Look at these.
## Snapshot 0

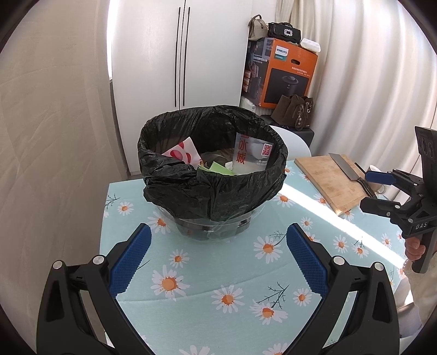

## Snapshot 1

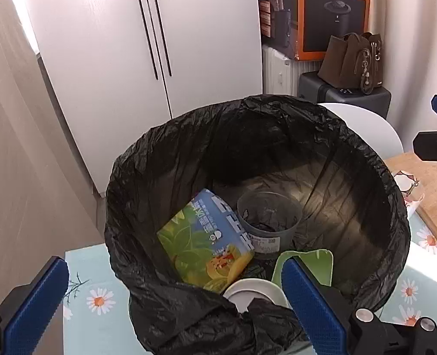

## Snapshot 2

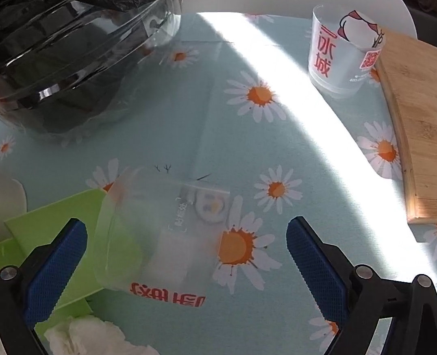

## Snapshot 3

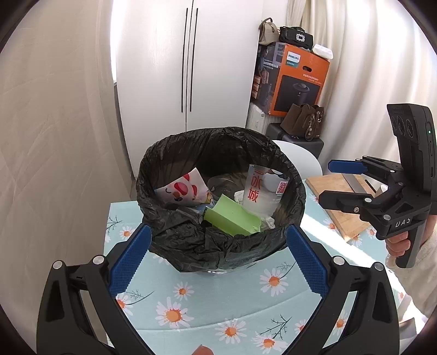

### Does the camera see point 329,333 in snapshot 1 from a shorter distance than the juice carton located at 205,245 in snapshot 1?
yes

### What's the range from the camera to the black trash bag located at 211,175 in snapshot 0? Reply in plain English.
17 cm from the camera.

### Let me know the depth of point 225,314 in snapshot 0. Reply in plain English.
I'd estimate 21 cm.

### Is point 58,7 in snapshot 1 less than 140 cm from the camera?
yes

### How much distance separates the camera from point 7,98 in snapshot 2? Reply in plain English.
13 cm from the camera.

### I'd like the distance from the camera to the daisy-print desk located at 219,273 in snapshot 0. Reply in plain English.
About 27 cm.

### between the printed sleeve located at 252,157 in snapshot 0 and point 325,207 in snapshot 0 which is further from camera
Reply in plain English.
Point 325,207 in snapshot 0 is farther.

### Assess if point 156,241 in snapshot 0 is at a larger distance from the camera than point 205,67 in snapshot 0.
no

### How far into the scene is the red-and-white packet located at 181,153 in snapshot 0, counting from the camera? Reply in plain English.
30 cm from the camera.

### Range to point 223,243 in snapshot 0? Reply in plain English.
It's roughly 31 cm from the lens.

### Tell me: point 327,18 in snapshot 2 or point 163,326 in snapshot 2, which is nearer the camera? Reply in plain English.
Pretty sure it's point 163,326 in snapshot 2.

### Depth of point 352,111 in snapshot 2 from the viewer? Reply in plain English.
21 cm.

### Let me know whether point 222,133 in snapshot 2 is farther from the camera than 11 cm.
yes

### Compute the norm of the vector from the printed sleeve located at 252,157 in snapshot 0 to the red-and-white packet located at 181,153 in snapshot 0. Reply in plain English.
I'd say 13 cm.

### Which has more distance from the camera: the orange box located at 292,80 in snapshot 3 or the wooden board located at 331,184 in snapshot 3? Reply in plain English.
The orange box lies farther out.

